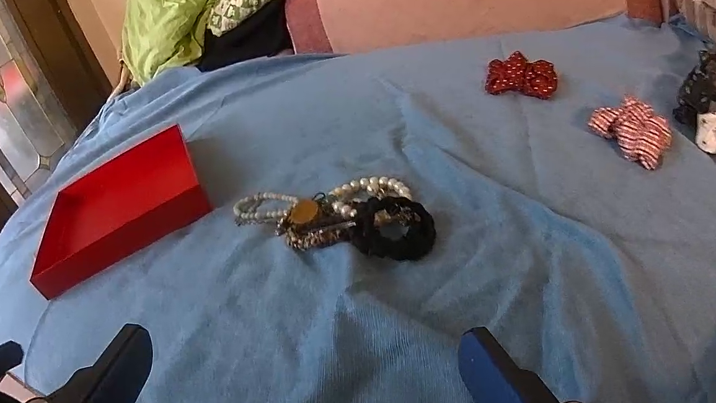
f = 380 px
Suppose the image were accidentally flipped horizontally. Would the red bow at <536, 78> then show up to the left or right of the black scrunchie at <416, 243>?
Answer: left
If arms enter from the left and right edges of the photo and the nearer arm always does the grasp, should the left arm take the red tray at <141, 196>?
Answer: yes
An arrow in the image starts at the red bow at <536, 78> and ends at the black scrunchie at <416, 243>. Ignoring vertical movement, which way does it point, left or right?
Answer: left
